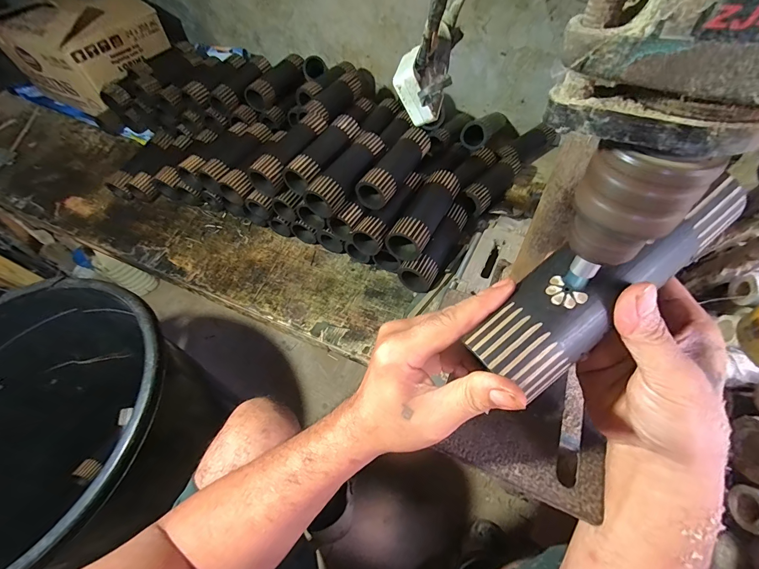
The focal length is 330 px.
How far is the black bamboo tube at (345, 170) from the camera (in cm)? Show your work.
Opposite edges: (378, 135), (312, 211)
Real size: about 16.9 cm
Apparent size = sqrt((378 - 312)^2 + (211 - 135)^2) = 101 px
Distance = focal length * real size / apparent size = 330 * 16.9 / 101 = 55.2 cm
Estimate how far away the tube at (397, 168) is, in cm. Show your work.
Opposite edges: (428, 133), (361, 204)
Real size: about 16.7 cm
Apparent size = sqrt((428 - 361)^2 + (204 - 133)^2) = 98 px
Distance = focal length * real size / apparent size = 330 * 16.7 / 98 = 56.2 cm
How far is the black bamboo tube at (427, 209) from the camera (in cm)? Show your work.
Opposite edges: (452, 172), (395, 258)
Real size: about 17.4 cm
Apparent size = sqrt((452 - 395)^2 + (258 - 172)^2) = 103 px
Distance = focal length * real size / apparent size = 330 * 17.4 / 103 = 55.7 cm
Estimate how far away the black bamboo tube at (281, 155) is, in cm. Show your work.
Opposite edges: (323, 107), (259, 192)
Real size: about 19.1 cm
Apparent size = sqrt((323 - 259)^2 + (192 - 107)^2) = 106 px
Distance = focal length * real size / apparent size = 330 * 19.1 / 106 = 59.5 cm
